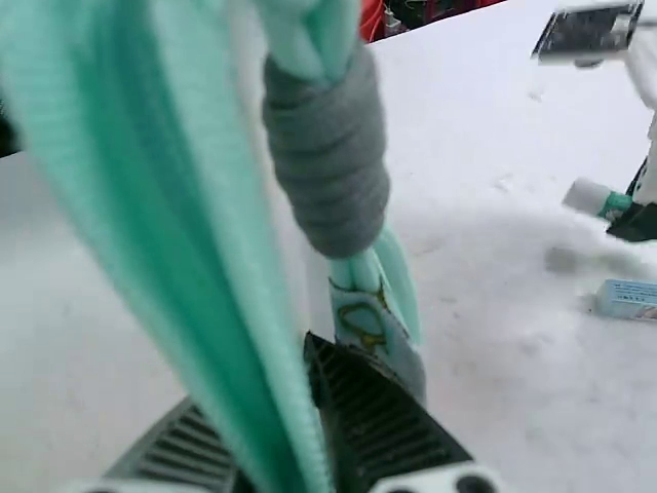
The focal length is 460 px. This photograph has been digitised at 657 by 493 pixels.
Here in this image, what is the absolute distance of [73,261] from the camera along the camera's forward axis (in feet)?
1.038

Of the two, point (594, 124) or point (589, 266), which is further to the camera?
point (594, 124)

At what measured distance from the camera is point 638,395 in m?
0.237

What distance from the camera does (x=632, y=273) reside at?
0.283 meters

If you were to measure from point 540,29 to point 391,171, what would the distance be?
0.267 m

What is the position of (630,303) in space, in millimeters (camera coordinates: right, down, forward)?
(166, 31, 255)

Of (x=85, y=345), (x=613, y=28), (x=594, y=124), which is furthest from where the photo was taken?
(x=594, y=124)

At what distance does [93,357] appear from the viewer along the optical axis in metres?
0.270

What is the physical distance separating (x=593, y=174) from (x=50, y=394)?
15.04 inches

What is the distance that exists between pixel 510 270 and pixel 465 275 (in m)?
0.028

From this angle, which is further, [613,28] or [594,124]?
[594,124]

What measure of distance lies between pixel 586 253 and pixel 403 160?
0.144m

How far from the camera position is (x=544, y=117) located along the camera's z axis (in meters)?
0.386

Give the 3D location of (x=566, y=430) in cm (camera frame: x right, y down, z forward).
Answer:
(11.7, 9.0, 22.8)

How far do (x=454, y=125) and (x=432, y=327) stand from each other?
193mm

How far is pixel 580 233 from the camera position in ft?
1.002

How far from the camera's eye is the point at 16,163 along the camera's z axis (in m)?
0.379

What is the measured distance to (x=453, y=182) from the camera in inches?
13.56

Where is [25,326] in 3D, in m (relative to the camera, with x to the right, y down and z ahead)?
(-0.187, 0.048, 0.287)

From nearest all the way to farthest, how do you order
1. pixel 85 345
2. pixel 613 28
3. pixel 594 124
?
pixel 613 28, pixel 85 345, pixel 594 124

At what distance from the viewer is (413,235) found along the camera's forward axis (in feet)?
1.031

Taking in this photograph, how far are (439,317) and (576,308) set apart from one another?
0.079 metres

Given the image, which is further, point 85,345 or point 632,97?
point 632,97
